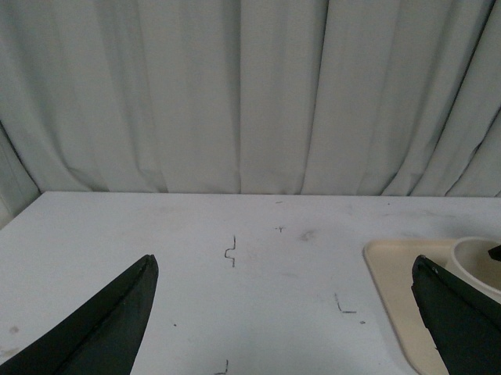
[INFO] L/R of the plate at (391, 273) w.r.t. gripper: right
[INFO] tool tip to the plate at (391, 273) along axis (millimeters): 243
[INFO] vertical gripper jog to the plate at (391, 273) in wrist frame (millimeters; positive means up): -248
